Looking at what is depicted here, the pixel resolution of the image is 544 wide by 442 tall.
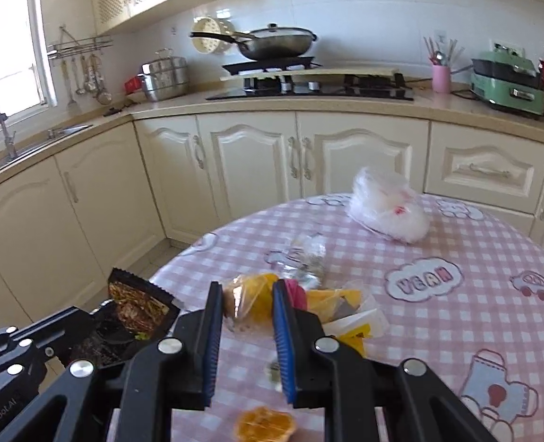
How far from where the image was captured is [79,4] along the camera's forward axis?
1.121 metres

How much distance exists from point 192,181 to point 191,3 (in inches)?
39.80

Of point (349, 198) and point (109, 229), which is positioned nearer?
point (349, 198)

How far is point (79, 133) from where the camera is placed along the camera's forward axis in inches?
37.56

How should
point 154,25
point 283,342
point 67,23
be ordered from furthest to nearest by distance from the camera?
1. point 154,25
2. point 67,23
3. point 283,342

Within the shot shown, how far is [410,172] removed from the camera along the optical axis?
30.75 inches

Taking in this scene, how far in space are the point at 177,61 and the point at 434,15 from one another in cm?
132.7

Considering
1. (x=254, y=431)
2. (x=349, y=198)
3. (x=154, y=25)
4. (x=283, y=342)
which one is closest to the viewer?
(x=283, y=342)

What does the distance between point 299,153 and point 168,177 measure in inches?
26.44

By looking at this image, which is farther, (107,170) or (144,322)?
(107,170)

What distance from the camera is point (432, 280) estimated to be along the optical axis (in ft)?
0.897

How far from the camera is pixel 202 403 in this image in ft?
0.209

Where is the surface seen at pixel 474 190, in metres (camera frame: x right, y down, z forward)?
(0.598, -0.085, 0.701)

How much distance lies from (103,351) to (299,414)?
5.53 inches

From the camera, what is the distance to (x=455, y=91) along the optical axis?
0.928m

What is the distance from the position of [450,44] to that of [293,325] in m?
1.367

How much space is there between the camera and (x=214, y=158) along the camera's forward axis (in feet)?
3.586

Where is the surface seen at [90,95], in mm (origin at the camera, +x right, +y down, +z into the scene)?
(-1102, -779, 1414)

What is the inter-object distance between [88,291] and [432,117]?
4.855 ft

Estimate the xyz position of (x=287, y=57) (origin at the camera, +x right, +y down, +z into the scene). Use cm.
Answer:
(6.9, -62.1, 99.1)

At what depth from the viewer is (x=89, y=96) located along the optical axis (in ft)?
4.628

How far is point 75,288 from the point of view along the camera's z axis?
1050 millimetres

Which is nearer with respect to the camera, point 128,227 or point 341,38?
point 341,38
